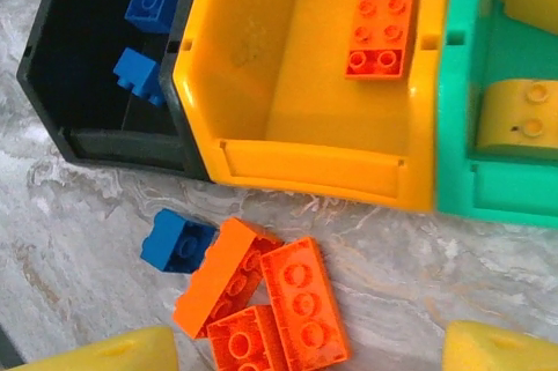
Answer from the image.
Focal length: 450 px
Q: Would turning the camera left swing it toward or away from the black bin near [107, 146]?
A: toward
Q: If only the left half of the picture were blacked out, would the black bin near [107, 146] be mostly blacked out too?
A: yes
